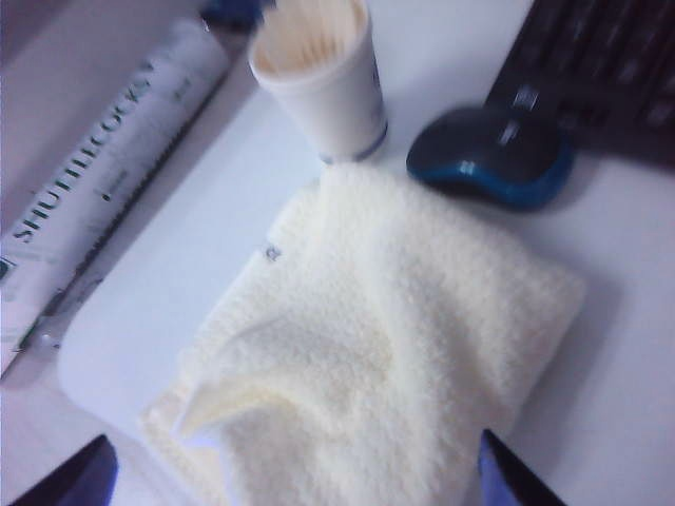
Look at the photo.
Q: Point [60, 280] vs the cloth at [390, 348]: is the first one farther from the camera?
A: Yes
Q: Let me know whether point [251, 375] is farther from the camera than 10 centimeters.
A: Yes
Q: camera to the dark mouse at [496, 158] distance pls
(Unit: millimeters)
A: 267 millimeters
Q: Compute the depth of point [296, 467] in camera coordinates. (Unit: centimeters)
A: 20.8 centimeters
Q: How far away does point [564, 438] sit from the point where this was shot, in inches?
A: 8.6 inches
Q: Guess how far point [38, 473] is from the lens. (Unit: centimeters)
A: 37.0 centimeters
